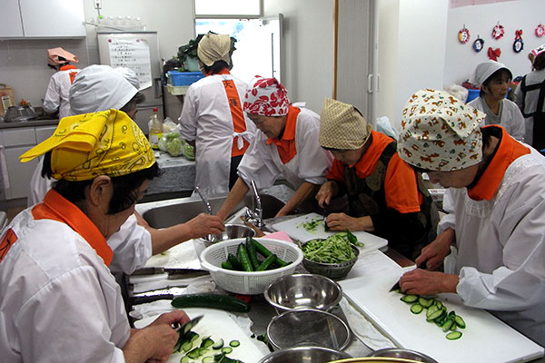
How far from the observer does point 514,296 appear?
4.90 ft

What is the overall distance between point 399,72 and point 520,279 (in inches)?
156

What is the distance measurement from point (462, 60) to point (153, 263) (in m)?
5.38

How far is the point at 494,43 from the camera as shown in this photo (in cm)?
600

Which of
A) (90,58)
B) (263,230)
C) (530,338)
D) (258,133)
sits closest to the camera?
(530,338)

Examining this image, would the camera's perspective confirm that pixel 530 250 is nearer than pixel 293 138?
Yes

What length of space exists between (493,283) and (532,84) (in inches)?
138

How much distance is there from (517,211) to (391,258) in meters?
0.66

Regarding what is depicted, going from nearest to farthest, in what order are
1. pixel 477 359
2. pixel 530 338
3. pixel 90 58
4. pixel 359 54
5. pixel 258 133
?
1. pixel 477 359
2. pixel 530 338
3. pixel 258 133
4. pixel 359 54
5. pixel 90 58

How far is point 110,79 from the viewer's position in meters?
2.26

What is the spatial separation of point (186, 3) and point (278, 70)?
170 cm

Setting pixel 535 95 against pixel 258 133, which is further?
pixel 535 95

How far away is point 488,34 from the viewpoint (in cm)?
595

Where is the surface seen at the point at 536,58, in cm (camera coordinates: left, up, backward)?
(-250, 116, -422)

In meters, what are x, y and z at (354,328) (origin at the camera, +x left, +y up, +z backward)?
(-0.27, -0.49, -1.48)

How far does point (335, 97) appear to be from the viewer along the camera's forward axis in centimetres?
411

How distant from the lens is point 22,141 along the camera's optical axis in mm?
5777

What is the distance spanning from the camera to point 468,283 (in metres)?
1.50

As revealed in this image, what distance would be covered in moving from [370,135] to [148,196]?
2.23m

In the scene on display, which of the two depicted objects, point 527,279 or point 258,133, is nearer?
point 527,279

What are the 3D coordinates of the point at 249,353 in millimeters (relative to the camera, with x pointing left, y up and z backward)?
(71, -525, -1359)

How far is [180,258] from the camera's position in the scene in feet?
6.81

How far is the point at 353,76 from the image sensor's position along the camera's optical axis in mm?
3838
